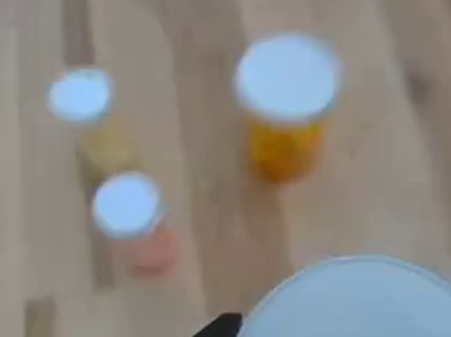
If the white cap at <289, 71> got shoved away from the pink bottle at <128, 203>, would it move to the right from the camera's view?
yes
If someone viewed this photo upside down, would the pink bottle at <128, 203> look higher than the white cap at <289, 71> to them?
yes
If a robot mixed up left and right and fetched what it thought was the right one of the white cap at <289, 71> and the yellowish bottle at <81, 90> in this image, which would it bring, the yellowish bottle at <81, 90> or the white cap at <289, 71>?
the yellowish bottle
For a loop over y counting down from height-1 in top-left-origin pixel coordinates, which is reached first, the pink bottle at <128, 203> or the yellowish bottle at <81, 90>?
the pink bottle
